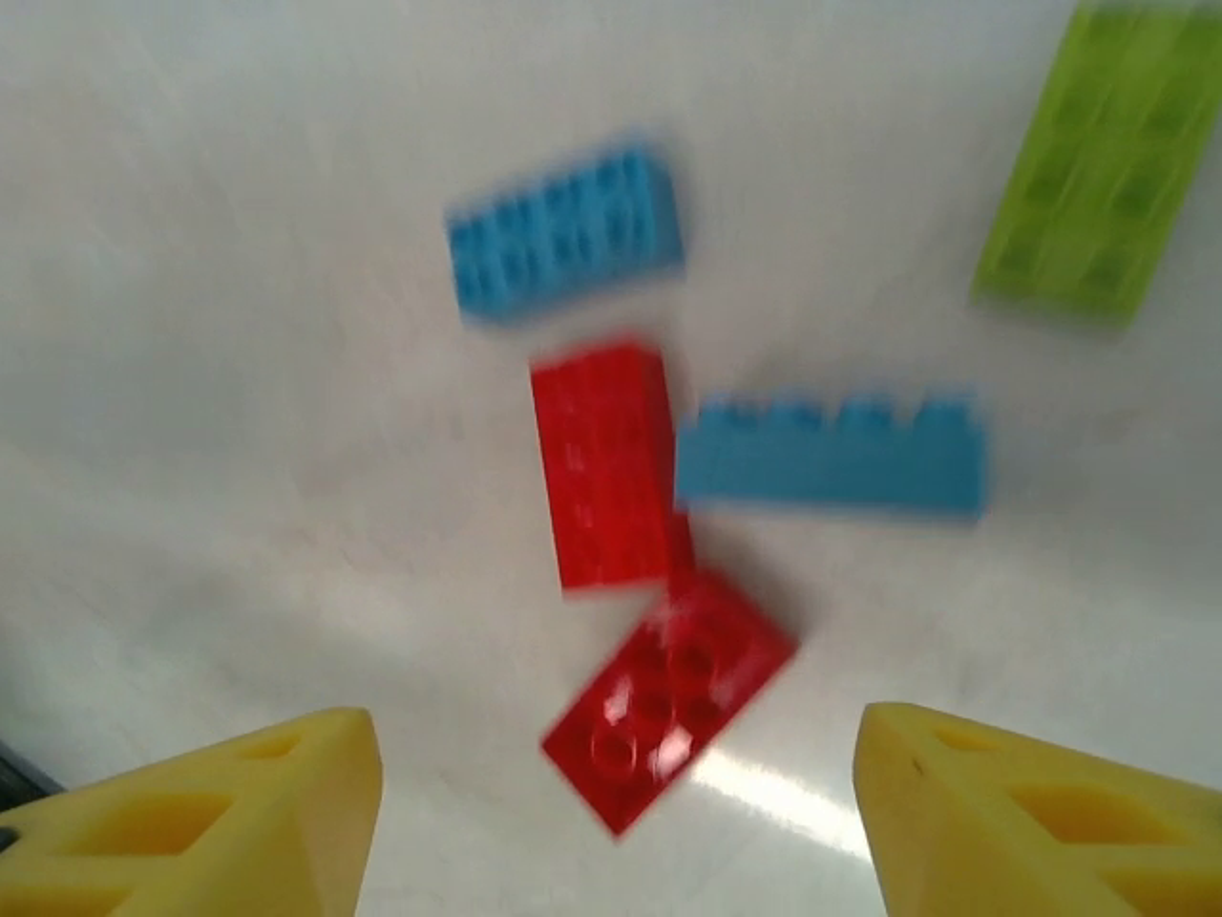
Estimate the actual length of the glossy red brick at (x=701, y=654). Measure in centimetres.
6.6cm.
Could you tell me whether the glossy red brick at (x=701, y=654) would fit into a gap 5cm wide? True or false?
True.
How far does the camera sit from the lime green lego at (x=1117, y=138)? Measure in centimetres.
15.1cm.
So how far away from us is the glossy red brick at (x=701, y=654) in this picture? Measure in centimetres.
17.9cm.
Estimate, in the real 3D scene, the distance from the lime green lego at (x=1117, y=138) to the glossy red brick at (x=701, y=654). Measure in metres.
0.141m.
